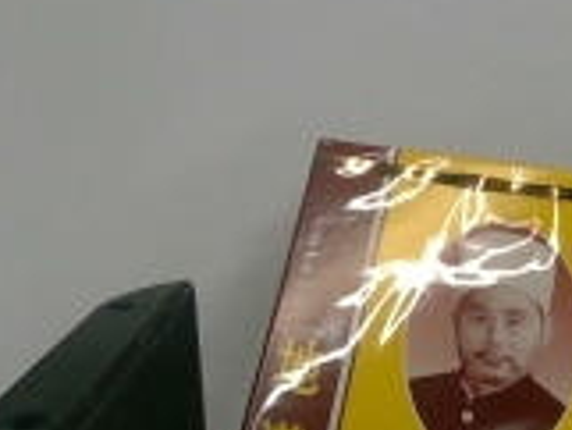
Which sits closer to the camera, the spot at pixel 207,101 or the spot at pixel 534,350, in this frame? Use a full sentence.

Depth-wise, of the spot at pixel 207,101 and the spot at pixel 534,350, the nearer is the spot at pixel 534,350.

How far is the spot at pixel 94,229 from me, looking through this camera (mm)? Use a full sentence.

The z-distance from the camera to the spot at pixel 94,229 is 143 mm.

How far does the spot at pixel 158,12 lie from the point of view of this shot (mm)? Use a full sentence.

The spot at pixel 158,12 appears at a camera distance of 166 mm.

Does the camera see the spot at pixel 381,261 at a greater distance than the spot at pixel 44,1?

nope

